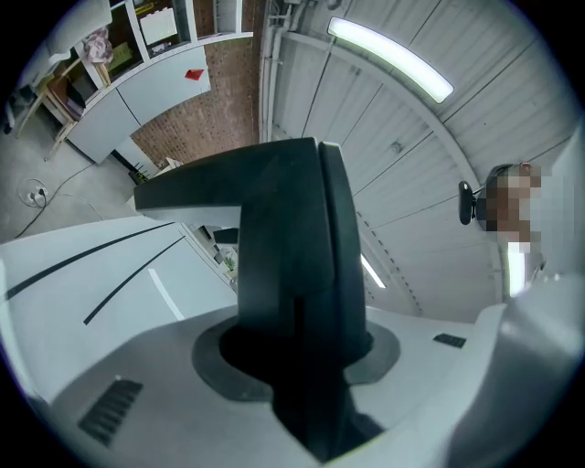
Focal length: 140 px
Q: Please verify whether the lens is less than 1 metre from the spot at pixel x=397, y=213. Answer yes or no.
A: no
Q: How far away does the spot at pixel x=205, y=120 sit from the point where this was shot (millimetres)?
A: 1662 millimetres
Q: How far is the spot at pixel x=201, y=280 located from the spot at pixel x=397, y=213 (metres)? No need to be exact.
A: 2.42 metres
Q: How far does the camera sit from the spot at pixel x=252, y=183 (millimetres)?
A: 87 millimetres
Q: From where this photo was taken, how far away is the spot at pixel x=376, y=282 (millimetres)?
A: 3321 millimetres
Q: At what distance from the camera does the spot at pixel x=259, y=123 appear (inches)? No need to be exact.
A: 96 inches
